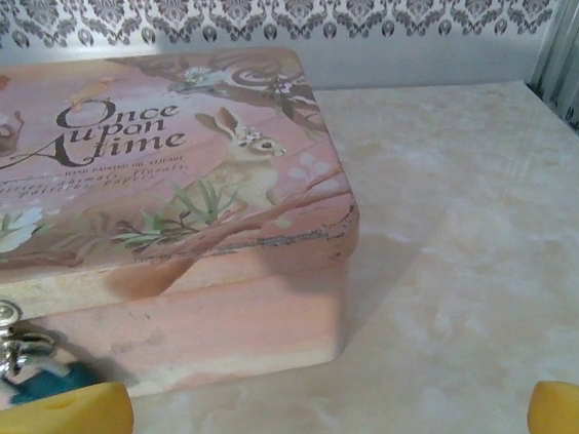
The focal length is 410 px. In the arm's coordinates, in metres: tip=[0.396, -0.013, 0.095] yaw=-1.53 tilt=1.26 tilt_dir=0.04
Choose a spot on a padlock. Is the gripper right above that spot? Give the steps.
Padlock: at (36, 372)
Spot straight below the gripper: below the image
Offset right in the image ≈ -0.106 m
Offset up in the image ≈ 0.031 m
Image right, in the arm's axes = (cos(yaw), sin(yaw)) = (cos(-1.53), sin(-1.53)) = (0.041, -0.999)
Image up, in the arm's axes = (-sin(yaw), cos(yaw)) = (0.999, 0.041)
Move = offset right · image right + offset up · image up = -0.106 · (0.041, -0.999) + 0.031 · (0.999, 0.041) = (0.027, 0.107) m
Goal = tip + move = (0.396, -0.013) + (0.027, 0.107) = (0.423, 0.094) m
Length of the move = √(0.027² + 0.107²) = 0.110 m
Lined up (within 0.02 m)? 0.110 ≥ 0.02, so no
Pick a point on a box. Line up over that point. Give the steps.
Box: at (185, 206)
Spot straight below the gripper: below the image
Offset right in the image ≈ -0.050 m
Offset up in the image ≈ 0.069 m
Image right, in the arm's axes = (cos(yaw), sin(yaw)) = (cos(-1.53), sin(-1.53)) = (0.041, -0.999)
Image up, in the arm's axes = (-sin(yaw), cos(yaw)) = (0.999, 0.041)
Move = offset right · image right + offset up · image up = -0.050 · (0.041, -0.999) + 0.069 · (0.999, 0.041) = (0.067, 0.053) m
Goal = tip + move = (0.396, -0.013) + (0.067, 0.053) = (0.463, 0.040) m
Length of the move = √(0.067² + 0.053²) = 0.085 m
Lined up already (within 0.02 m)? 0.085 ≥ 0.02, so no
